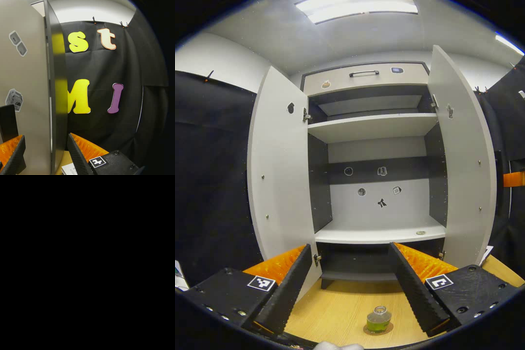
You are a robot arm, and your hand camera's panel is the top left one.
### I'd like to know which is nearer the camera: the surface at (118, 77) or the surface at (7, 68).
The surface at (7, 68).

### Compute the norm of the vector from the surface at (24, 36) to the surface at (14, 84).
~14.4 cm.

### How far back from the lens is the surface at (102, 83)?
~87.5 cm.

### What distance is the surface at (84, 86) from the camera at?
~85.6 cm.

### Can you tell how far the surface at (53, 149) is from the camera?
~32.0 cm.

